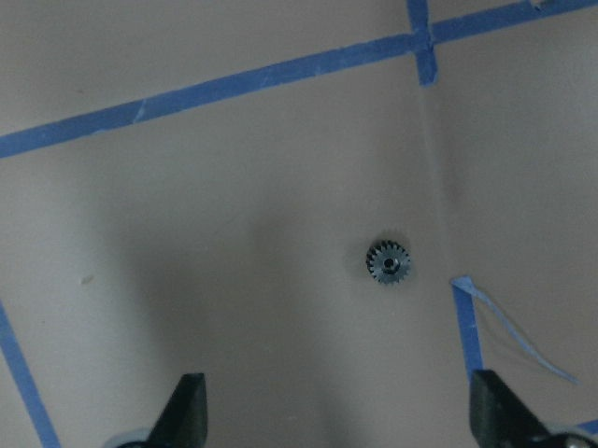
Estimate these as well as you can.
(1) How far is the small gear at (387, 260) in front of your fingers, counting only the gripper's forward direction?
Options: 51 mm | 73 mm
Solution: 73 mm
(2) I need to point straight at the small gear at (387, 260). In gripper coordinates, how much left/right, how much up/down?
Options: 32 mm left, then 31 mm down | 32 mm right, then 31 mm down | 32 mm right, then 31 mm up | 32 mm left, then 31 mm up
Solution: 32 mm right, then 31 mm up
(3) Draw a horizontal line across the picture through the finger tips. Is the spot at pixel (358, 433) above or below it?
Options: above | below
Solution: below
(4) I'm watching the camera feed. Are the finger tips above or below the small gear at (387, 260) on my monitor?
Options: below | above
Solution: below
